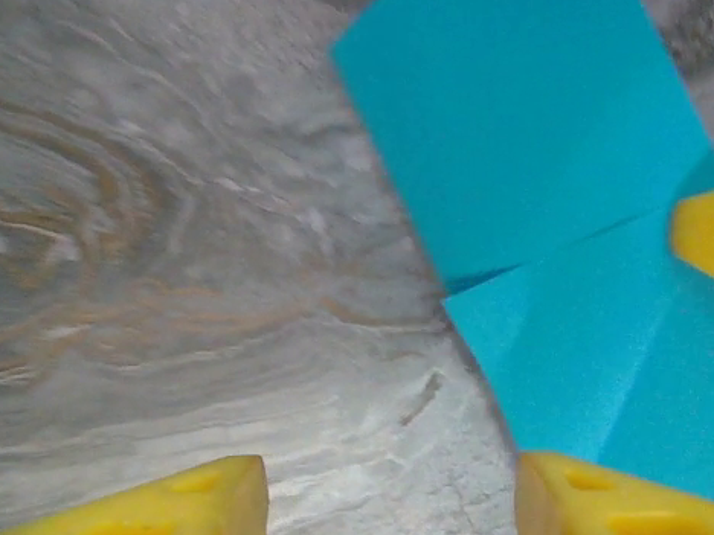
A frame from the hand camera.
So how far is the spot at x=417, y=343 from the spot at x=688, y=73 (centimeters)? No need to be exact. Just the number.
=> 26
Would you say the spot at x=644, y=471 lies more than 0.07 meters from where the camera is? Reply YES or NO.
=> YES.
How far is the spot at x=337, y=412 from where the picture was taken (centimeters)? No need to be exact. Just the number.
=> 19
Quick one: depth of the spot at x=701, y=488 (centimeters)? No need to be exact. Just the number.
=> 17
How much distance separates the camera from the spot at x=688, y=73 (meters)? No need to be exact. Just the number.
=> 0.34
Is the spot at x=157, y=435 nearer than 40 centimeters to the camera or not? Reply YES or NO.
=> YES.
